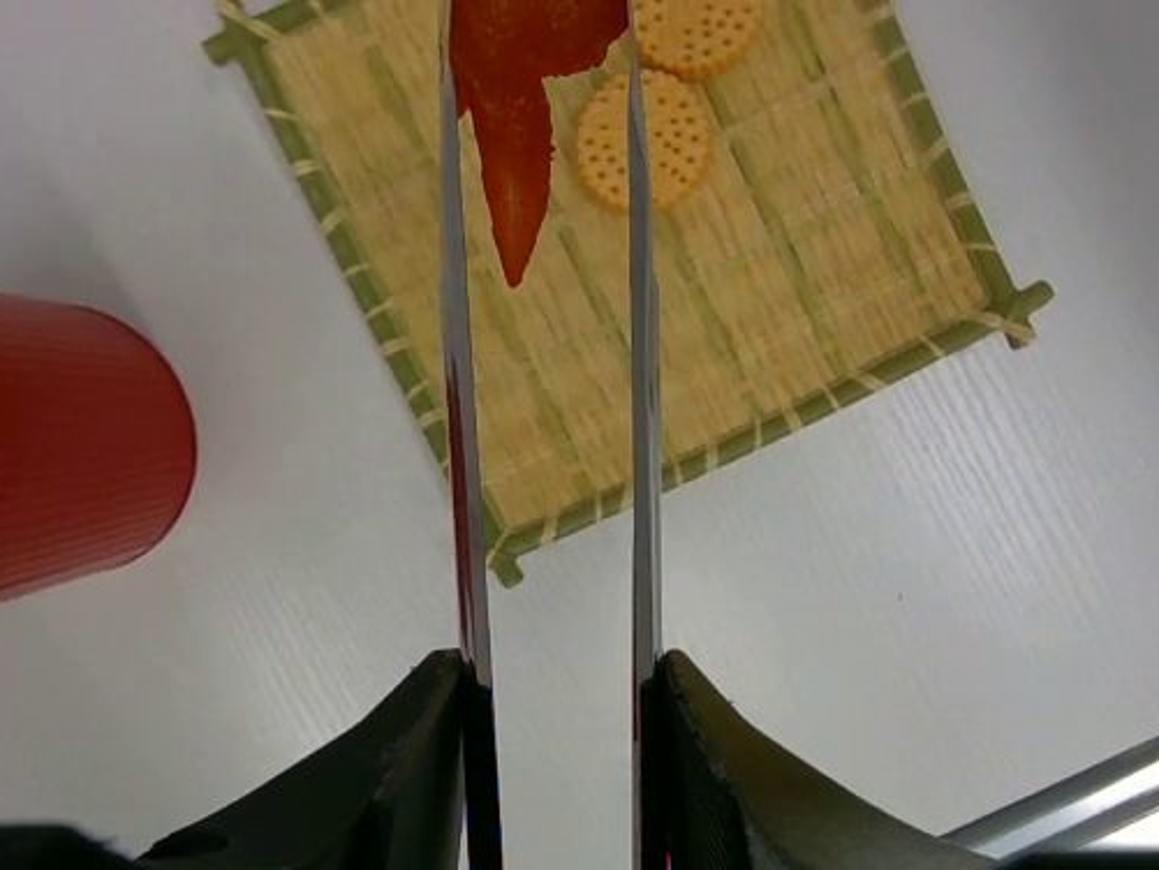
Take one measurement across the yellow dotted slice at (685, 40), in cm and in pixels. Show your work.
Real span ≈ 3.8 cm
Opposite edges: (639, 40), (753, 40)
Apparent span = 753 - 639 = 114 px
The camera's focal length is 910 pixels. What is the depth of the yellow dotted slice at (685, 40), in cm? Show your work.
Depth = focal length × real span / apparent span = 910 × 3.8 / 114 = 30.3 cm
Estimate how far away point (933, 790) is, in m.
0.36
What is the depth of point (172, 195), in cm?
33.7
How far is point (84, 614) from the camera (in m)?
0.37
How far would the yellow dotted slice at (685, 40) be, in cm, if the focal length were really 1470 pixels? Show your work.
Depth = focal length × real span / apparent span = 1470 × 3.8 / 114 = 49.0 cm
